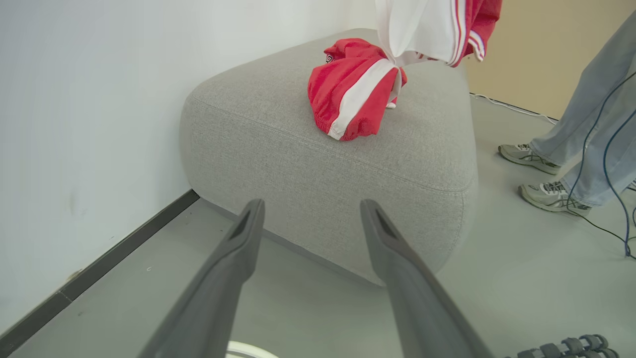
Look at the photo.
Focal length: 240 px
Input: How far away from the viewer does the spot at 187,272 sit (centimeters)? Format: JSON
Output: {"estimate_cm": 49.0}
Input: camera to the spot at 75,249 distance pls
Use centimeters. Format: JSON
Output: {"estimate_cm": 40.2}
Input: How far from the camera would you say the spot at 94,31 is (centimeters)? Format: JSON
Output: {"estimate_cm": 30.6}
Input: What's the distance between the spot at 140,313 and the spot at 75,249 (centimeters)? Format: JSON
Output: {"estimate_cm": 16.0}
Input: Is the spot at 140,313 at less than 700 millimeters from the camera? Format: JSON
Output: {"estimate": true}
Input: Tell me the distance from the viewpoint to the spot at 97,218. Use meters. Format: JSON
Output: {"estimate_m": 0.418}
